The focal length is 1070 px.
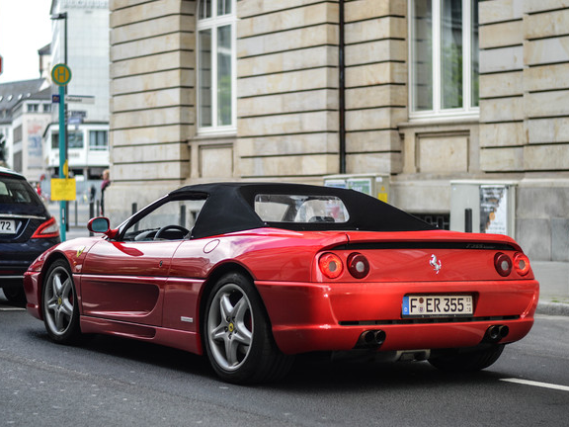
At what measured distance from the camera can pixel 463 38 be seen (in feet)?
62.0

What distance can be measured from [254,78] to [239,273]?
16090 millimetres

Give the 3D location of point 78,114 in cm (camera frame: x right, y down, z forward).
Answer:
(-485, -234, 2524)

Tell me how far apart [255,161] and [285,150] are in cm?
98

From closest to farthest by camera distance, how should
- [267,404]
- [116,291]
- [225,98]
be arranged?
[267,404] < [116,291] < [225,98]

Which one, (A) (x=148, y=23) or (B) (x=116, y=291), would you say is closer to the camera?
(B) (x=116, y=291)

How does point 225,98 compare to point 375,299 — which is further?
point 225,98

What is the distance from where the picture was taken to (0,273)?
10.6 m

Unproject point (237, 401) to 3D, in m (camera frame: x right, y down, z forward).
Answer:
(-0.25, 1.00, 5.69)

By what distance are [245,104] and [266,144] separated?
108 cm

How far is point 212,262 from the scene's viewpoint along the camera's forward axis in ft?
20.8

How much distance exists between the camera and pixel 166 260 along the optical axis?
6.81m

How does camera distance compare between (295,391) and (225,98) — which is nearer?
(295,391)

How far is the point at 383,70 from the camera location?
19294 millimetres

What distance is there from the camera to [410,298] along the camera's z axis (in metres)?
5.92

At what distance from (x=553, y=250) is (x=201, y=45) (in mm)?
10632

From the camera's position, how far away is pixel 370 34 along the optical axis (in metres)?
19.5

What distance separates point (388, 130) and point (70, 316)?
39.5 feet

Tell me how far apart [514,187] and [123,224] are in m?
10.5

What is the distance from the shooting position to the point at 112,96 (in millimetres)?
26086

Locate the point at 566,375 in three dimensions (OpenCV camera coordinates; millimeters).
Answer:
(1792, 1026, 6801)

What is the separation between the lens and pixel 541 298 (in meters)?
11.5

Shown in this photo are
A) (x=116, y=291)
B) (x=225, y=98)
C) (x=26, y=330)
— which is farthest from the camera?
(x=225, y=98)
